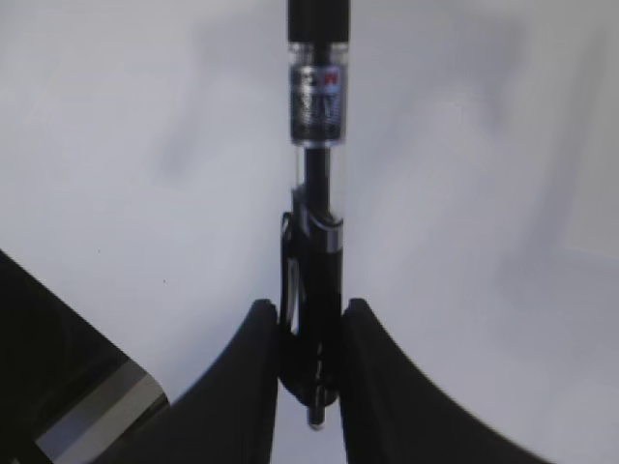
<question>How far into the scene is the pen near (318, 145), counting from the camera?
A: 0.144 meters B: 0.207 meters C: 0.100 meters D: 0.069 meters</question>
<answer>C: 0.100 meters</answer>
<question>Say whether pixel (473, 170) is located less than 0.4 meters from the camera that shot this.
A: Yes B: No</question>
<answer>A: Yes</answer>
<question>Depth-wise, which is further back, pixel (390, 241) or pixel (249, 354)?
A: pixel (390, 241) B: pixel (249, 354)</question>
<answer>A: pixel (390, 241)</answer>
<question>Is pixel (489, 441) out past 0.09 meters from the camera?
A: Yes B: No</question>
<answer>B: No</answer>
